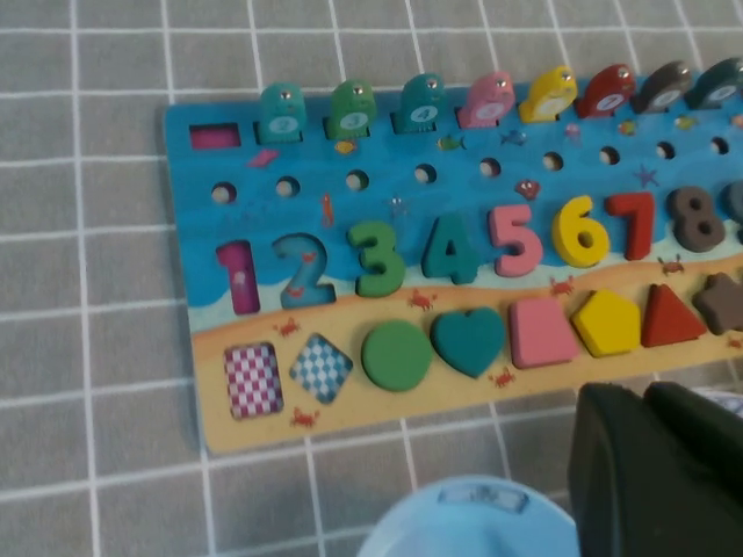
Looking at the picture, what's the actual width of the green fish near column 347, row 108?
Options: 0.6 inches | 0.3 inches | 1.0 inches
1.0 inches

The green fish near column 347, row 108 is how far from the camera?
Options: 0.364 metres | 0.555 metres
0.364 metres

